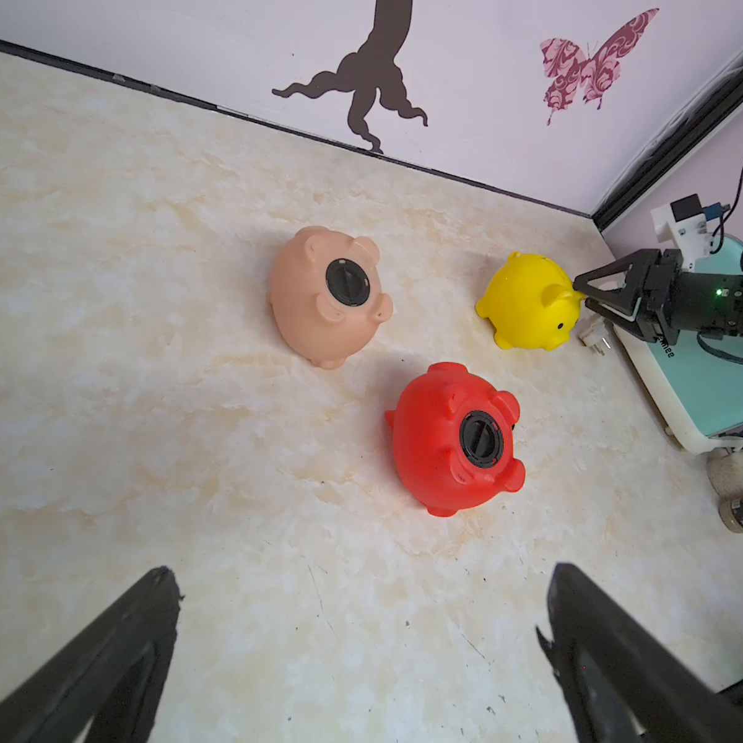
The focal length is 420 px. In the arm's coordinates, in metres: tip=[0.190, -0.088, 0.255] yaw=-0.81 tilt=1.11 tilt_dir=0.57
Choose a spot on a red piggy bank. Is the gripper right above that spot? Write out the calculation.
Red piggy bank: pixel (451, 421)
Spot straight below the gripper: (226, 640)
Offset right in the picture ≈ 0.137 m
Offset up in the picture ≈ 0.134 m
Picture right, in the arm's axes = (cos(yaw), sin(yaw)) = (cos(-0.81), sin(-0.81)) = (0.689, -0.724)
Picture up, in the arm's axes = (-sin(yaw), cos(yaw)) = (0.724, 0.689)
Move = offset right · picture right + offset up · picture up = 0.137 · (0.689, -0.724) + 0.134 · (0.724, 0.689) = (0.191, -0.007) m
New position = tip + move = (0.190, -0.088) + (0.191, -0.007) = (0.381, -0.095) m
Length of the move = √(0.191² + (-0.007)²) = 0.191 m
Lined up (within 0.02 m)? 0.191 ≥ 0.02, so no
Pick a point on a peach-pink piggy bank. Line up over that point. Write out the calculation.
Peach-pink piggy bank: pixel (331, 305)
Spot straight below the gripper: (226, 640)
Offset right in the picture ≈ 0.034 m
Offset up in the picture ≈ 0.216 m
Picture right, in the arm's axes = (cos(yaw), sin(yaw)) = (cos(-0.81), sin(-0.81)) = (0.689, -0.724)
Picture up, in the arm's axes = (-sin(yaw), cos(yaw)) = (0.724, 0.689)
Move = offset right · picture right + offset up · picture up = 0.034 · (0.689, -0.724) + 0.216 · (0.724, 0.689) = (0.180, 0.124) m
New position = tip + move = (0.190, -0.088) + (0.180, 0.124) = (0.370, 0.036) m
Length of the move = √(0.180² + 0.124²) = 0.219 m
Lined up before moving (within 0.02 m)? 0.219 ≥ 0.02, so no
